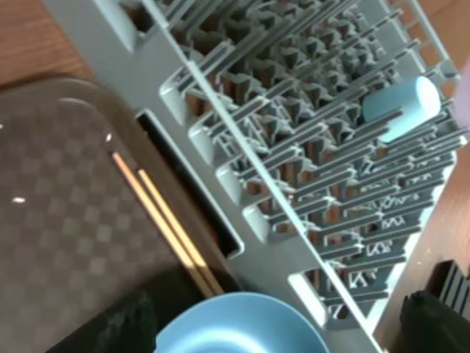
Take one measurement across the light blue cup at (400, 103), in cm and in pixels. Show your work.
True size ≈ 6.4 cm
Edge pixels: (392, 86), (413, 129)
Apparent size = √((413 - 392)² + (129 - 86)²) = 48 px
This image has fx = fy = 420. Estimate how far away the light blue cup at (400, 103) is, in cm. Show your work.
Distance = focal length · true size / apparent size = 420 · 6.4 / 48 = 56.0 cm
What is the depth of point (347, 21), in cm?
65.3
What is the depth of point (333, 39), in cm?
61.3
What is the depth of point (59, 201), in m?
0.310
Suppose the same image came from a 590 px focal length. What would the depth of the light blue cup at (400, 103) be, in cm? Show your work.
Distance = focal length · true size / apparent size = 590 · 6.4 / 48 = 78.7 cm
